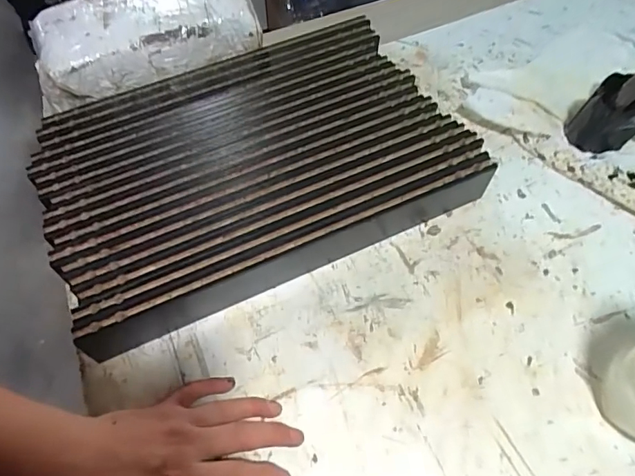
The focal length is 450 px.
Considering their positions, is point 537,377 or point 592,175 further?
point 592,175

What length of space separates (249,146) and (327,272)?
0.147 metres

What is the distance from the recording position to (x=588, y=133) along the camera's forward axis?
0.479m

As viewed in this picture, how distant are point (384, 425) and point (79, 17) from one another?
20.45 inches

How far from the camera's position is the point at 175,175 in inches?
16.59

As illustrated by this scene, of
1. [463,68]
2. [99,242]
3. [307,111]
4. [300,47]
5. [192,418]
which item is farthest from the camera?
[463,68]

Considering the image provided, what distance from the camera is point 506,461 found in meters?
0.349

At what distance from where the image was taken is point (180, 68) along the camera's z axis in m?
0.496

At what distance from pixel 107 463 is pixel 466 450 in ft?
0.835

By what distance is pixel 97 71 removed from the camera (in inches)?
18.08

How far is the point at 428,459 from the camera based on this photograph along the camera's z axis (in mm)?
349

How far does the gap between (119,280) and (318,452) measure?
20.7 centimetres

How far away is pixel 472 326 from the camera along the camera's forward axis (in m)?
0.400

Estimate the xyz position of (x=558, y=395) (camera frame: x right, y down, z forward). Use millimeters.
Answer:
(187, 122, 375)

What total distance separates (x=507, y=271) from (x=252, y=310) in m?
0.236

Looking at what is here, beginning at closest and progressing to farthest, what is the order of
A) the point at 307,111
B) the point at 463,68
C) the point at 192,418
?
1. the point at 192,418
2. the point at 307,111
3. the point at 463,68

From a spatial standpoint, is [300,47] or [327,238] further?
[300,47]

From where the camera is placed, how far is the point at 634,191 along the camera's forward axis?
46.4 cm

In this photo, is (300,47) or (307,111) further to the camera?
(300,47)

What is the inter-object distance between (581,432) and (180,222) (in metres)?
0.358

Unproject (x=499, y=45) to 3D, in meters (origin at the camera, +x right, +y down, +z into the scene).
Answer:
(0.231, -0.249, 0.588)

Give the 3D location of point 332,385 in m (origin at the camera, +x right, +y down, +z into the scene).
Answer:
(0.010, 0.119, 0.372)

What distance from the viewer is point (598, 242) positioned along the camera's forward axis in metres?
0.446
